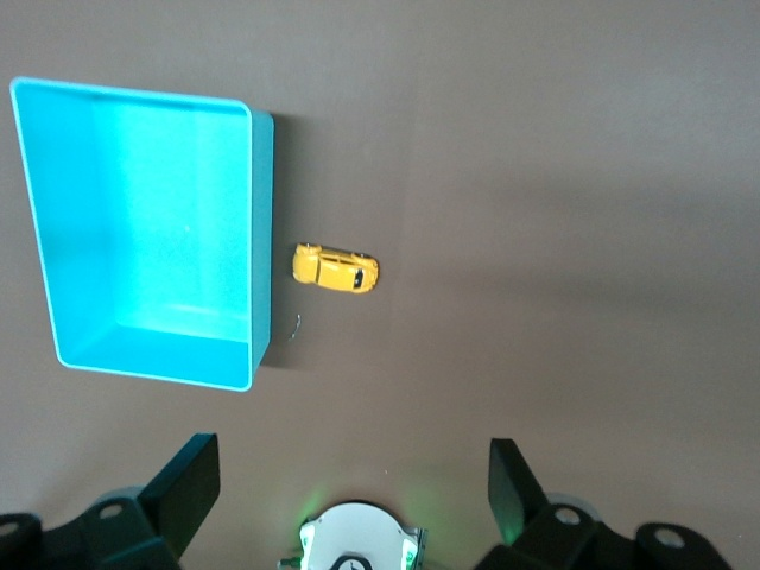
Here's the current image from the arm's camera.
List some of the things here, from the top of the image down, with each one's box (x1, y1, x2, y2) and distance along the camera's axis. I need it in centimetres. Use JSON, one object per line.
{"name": "blue plastic bin", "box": [11, 78, 273, 391], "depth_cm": 57.9}
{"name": "yellow toy car", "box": [292, 243, 379, 293], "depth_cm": 55.3}

